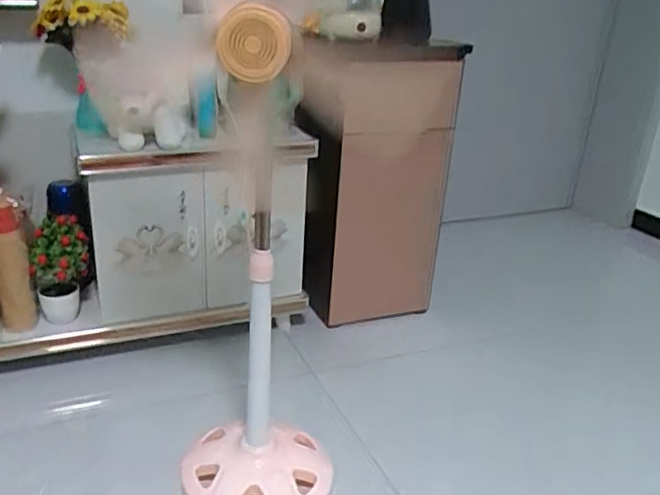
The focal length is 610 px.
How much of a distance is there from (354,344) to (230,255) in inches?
17.44

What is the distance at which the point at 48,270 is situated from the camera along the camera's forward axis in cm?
127.5

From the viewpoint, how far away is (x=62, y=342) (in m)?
1.32

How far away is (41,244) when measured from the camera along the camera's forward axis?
49.37 inches

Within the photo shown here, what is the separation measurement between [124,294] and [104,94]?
1.575ft

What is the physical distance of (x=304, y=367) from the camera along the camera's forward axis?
4.937ft

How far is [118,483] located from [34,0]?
1.08 meters

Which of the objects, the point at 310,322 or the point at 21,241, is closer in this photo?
the point at 21,241

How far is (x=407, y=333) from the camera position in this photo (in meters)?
1.66

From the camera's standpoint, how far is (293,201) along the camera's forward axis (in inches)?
57.30

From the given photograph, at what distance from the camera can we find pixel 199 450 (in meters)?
1.11

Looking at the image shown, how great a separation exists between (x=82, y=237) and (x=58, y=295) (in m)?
0.14

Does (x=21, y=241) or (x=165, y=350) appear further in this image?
(x=165, y=350)

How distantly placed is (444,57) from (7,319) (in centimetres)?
117.0

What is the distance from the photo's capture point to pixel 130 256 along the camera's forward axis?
4.293ft

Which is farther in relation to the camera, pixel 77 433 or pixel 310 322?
pixel 310 322

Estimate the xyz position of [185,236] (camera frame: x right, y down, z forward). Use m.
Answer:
(-0.332, -0.025, 1.363)

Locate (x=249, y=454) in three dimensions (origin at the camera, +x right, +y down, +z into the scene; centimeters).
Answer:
(-14.5, 37.0, 108.3)

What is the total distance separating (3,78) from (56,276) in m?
0.50

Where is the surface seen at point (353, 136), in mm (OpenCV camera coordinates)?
(52, -251, 1382)

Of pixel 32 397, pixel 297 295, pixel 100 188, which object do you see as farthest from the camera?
pixel 297 295

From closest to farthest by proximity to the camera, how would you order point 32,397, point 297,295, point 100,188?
point 100,188 → point 32,397 → point 297,295

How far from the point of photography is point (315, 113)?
4.170 feet
